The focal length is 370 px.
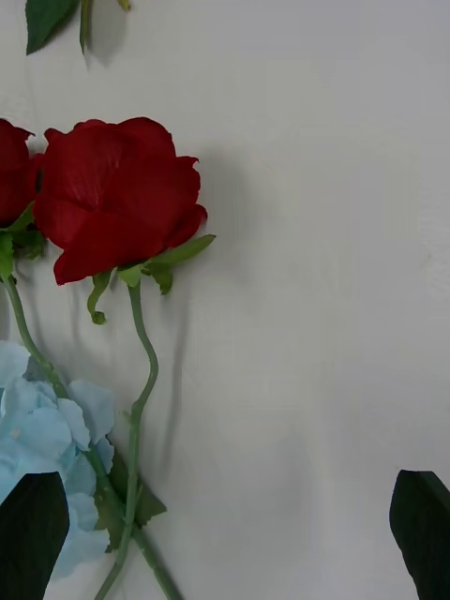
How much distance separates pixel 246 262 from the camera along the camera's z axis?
0.200 m

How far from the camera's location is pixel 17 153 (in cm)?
18.1

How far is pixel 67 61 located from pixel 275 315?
204 millimetres

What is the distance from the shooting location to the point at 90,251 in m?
0.155

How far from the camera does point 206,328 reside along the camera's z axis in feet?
0.681

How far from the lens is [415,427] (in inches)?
7.03

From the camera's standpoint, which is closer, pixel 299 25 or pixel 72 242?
pixel 72 242

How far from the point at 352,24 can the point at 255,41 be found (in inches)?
1.93

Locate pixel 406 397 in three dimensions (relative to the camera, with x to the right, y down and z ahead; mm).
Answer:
(91, 47, 179)

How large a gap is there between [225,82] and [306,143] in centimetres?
5.8

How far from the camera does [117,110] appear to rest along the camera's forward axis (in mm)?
220

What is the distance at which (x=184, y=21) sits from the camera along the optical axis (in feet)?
0.675

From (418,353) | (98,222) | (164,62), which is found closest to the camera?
(98,222)

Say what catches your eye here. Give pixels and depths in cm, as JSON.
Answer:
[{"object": "red flowers", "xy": [116, 207], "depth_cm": 15.2}]

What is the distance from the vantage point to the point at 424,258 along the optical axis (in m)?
0.175

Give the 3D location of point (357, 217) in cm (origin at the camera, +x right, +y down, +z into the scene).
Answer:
(6.8, -4.2, 18.3)

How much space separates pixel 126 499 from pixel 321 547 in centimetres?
11.4
